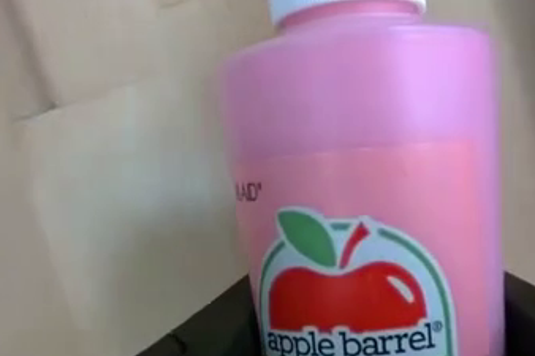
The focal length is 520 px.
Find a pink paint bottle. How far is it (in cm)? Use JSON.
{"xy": [363, 128], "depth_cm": 7.2}
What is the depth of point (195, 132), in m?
0.128
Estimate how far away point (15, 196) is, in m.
0.130
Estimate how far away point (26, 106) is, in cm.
12.8
